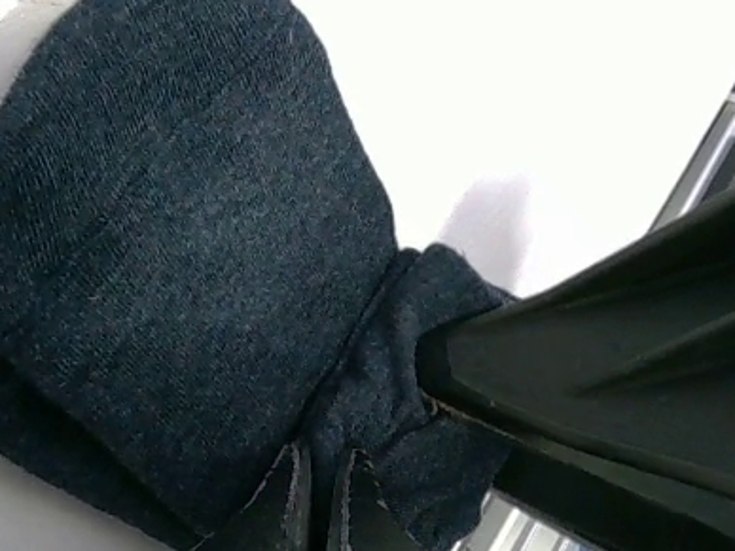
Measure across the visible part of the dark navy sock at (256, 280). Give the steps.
True span ≈ 8.2 cm
Endpoints: (121, 516), (348, 120)
Apparent span = √((348 − 121)² + (516 − 120)²) = 456 px
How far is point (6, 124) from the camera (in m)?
0.10
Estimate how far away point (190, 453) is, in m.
0.12
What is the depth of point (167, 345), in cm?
11.7
